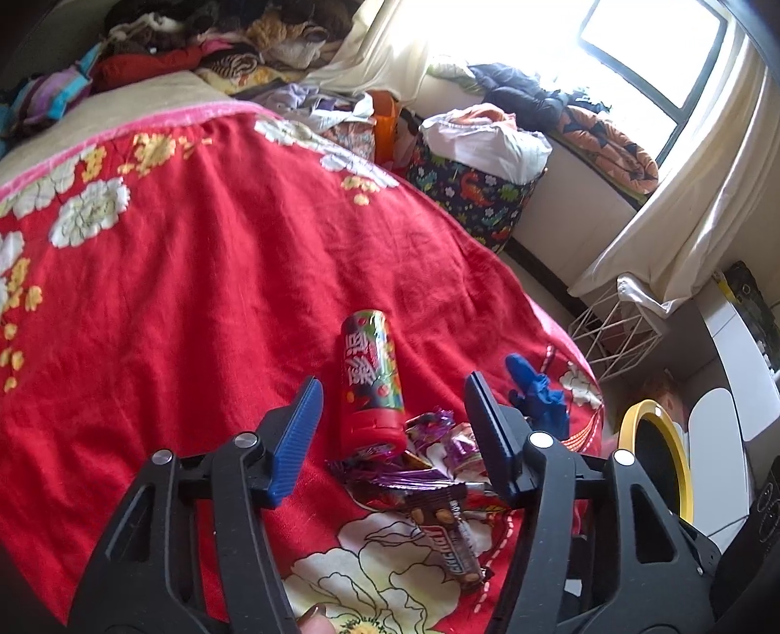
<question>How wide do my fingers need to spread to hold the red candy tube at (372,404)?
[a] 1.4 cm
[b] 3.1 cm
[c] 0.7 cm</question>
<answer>b</answer>
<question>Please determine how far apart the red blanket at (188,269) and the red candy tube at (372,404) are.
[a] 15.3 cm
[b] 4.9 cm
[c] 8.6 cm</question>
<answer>a</answer>
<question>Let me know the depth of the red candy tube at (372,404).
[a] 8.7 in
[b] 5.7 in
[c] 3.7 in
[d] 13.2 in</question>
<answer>b</answer>
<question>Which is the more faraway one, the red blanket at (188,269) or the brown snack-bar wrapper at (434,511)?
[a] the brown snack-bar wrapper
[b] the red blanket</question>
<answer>b</answer>
